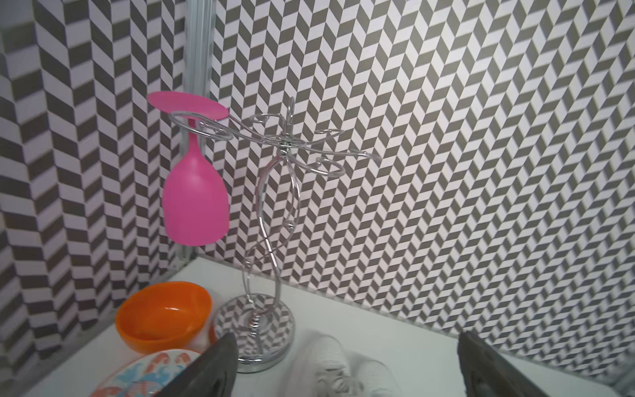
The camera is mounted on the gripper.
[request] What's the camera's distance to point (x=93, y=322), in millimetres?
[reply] Point (x=93, y=322) is at a depth of 374 millimetres.
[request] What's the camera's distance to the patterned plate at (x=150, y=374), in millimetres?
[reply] The patterned plate at (x=150, y=374) is at a depth of 287 millimetres.
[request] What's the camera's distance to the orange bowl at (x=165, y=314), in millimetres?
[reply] The orange bowl at (x=165, y=314) is at a depth of 393 millimetres.
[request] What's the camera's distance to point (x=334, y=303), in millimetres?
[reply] Point (x=334, y=303) is at a depth of 535 millimetres.
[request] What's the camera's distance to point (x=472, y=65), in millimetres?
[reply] Point (x=472, y=65) is at a depth of 394 millimetres.
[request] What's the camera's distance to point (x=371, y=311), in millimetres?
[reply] Point (x=371, y=311) is at a depth of 571 millimetres.
